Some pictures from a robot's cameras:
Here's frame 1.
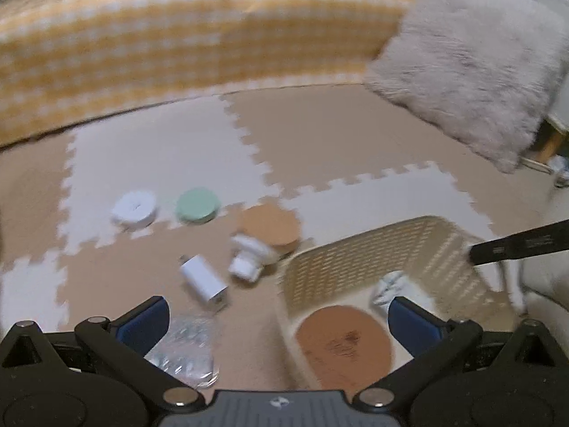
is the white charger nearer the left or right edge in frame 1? Left.
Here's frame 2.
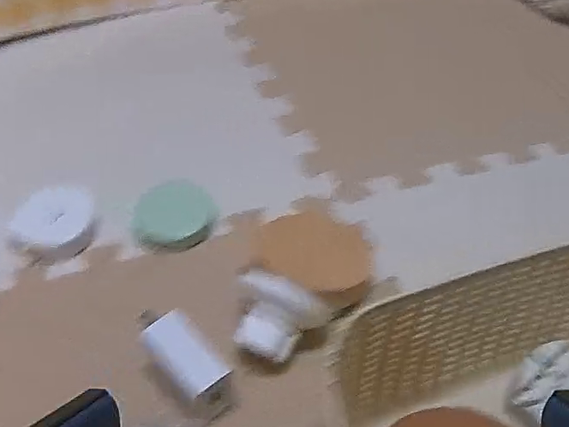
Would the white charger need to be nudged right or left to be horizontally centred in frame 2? Right.
